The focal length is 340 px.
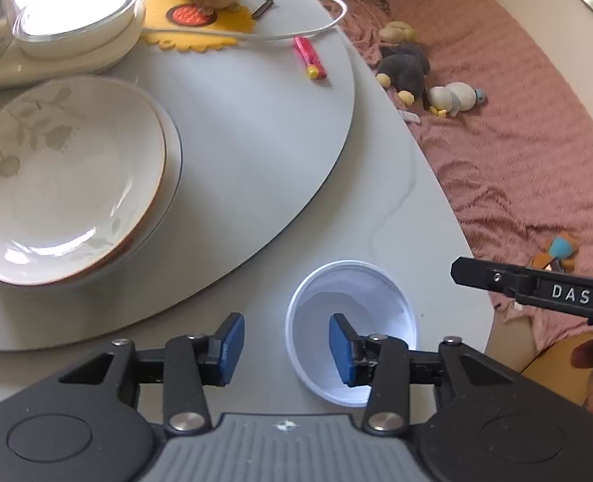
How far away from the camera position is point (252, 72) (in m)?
0.369

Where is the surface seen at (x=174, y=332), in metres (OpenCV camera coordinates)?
(-0.096, 0.072, 0.254)

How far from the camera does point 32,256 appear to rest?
180mm

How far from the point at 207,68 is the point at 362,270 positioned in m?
0.280

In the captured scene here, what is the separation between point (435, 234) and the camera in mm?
391

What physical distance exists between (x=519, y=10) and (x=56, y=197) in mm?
1816

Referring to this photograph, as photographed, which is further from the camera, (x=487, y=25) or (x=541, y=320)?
(x=487, y=25)

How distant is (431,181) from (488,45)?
1213 millimetres

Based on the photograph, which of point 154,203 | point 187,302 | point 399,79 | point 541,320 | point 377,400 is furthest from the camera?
point 399,79

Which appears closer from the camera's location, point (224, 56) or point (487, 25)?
point (224, 56)

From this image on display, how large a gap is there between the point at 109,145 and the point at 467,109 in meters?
1.313

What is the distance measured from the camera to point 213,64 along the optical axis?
35.7cm

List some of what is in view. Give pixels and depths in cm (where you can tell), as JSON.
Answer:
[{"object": "white cable", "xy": [288, 35]}, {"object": "white bowl", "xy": [350, 315]}, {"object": "pink lighter", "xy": [311, 56], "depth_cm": 40.3}, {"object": "round grey turntable", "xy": [252, 149], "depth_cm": 32.4}]

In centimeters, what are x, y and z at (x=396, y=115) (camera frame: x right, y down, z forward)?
(14.4, -18.0, 45.6)

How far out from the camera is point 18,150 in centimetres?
21.5

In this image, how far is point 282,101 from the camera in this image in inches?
14.34

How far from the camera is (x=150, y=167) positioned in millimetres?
225

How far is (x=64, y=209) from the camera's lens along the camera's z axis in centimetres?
21.8
